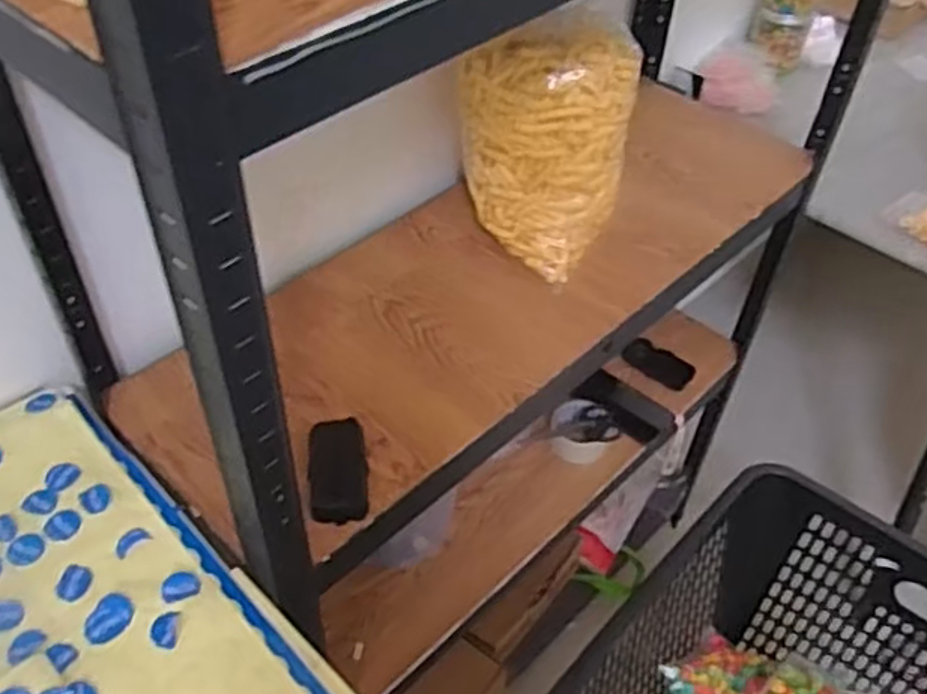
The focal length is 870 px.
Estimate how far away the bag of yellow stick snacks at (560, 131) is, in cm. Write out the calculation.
Edge pixels: (595, 14), (543, 281)
Actual size ≈ 29.8 cm
Size in pixels = √((595 - 543)² + (281 - 14)²) = 272 px
Distance = focal length × actual size / size in pixels = 870 × 29.8 / 272 = 95.3 cm
